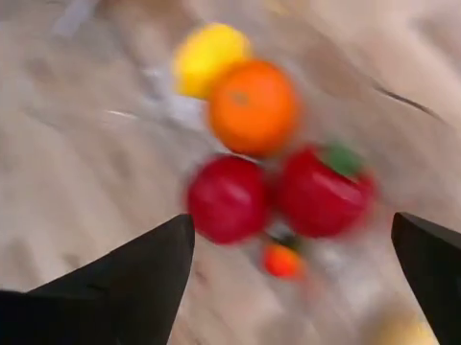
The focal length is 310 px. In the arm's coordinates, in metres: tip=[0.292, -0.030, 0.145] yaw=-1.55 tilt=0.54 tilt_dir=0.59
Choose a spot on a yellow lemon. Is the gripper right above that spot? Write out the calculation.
Yellow lemon: at (220, 56)
Spot straight below the gripper: (331, 216)
Offset right in the picture ~ -0.075 m
Offset up in the picture ~ 0.113 m
Picture right, in the arm's axes = (cos(yaw), sin(yaw)) = (cos(-1.55), sin(-1.55)) = (0.021, -1.000)
Picture up, in the arm's axes = (-sin(yaw), cos(yaw)) = (1.000, 0.021)
Move = offset right * picture right + offset up * picture up = -0.075 * (0.021, -1.000) + 0.113 * (1.000, 0.021) = (0.111, 0.077) m
New position = tip + move = (0.292, -0.030) + (0.111, 0.077) = (0.403, 0.047) m
Length of the move = sqrt(0.111**2 + 0.077**2) = 0.135 m
Lined up (within 0.02 m)? 0.135 >= 0.02, so no
